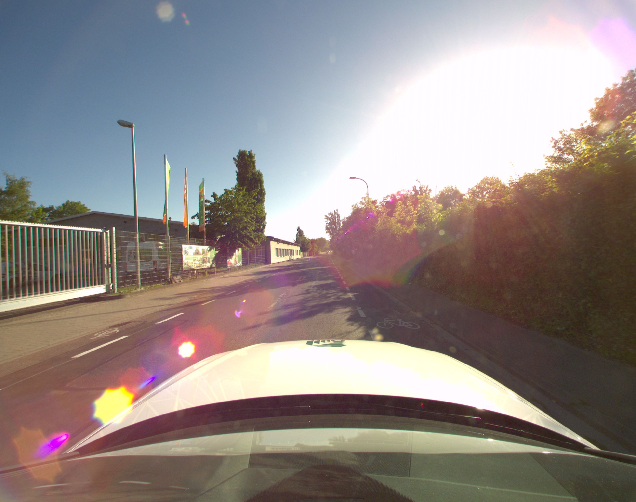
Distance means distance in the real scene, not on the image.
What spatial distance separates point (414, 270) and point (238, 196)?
15.0m

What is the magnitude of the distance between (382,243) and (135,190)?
14573 millimetres

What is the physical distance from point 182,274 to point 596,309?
1577 centimetres

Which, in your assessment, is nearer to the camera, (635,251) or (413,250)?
(635,251)

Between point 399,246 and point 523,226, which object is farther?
point 399,246

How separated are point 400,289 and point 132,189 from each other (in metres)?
12.4

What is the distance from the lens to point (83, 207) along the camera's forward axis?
5330 centimetres

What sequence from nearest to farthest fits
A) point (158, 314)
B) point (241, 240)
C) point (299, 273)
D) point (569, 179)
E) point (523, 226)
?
1. point (569, 179)
2. point (523, 226)
3. point (158, 314)
4. point (299, 273)
5. point (241, 240)

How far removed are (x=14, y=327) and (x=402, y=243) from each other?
13.4 meters

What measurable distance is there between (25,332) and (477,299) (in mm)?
10834

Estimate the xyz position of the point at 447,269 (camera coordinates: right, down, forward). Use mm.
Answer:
(4258, 670, 8086)

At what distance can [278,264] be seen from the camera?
31.8m

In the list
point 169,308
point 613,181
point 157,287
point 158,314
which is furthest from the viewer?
point 157,287

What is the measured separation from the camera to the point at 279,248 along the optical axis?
40427mm

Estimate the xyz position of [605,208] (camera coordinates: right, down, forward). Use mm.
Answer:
(4175, -592, 3504)

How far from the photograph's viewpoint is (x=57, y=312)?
674 centimetres

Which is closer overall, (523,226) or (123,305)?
(523,226)

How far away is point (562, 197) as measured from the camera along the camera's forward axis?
4.21 m

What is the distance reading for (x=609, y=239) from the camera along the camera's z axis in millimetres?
3507

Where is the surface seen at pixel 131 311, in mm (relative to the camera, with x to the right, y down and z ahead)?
(-5815, 1871, 7259)

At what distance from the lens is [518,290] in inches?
203

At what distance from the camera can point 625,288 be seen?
3376 millimetres

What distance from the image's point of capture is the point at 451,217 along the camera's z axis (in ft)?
24.2
